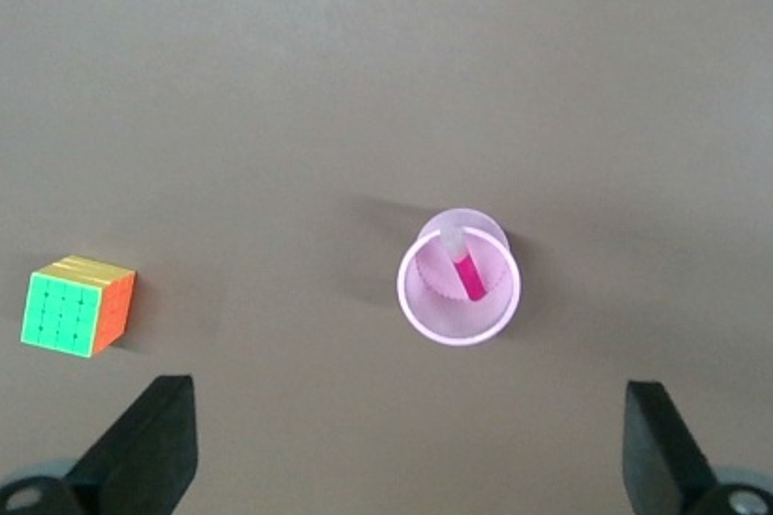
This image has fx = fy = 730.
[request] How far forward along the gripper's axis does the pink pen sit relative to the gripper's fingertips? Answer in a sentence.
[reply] Only counting the approach direction, the pink pen is forward of the fingertip plane by 38.9 cm.
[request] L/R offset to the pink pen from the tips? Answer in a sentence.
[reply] The sideways correction needed to align the end effector with the pink pen is 0.8 cm right.
